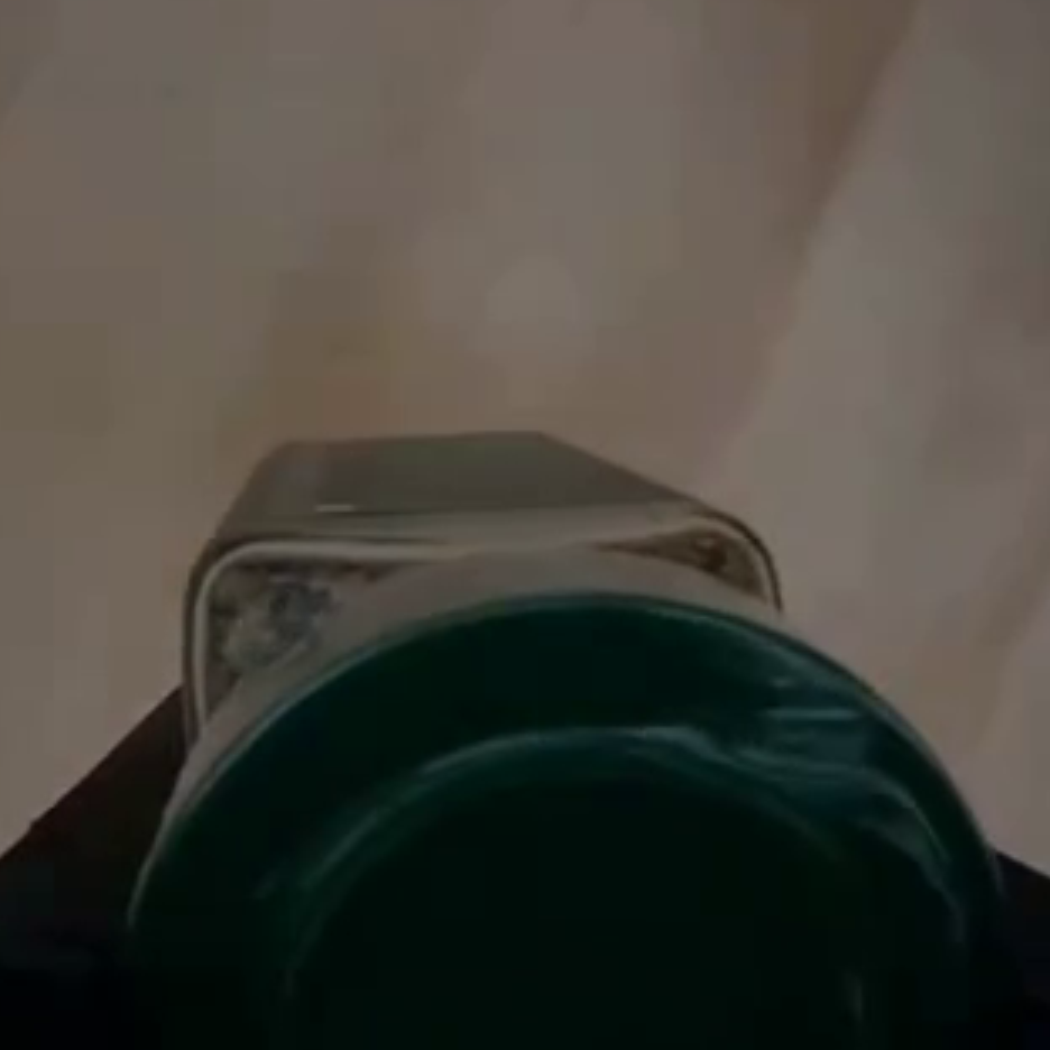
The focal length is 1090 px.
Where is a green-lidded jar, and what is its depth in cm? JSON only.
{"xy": [567, 903], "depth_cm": 5.9}
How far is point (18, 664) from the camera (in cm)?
23.8
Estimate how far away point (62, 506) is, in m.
0.232
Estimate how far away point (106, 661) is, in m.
0.239
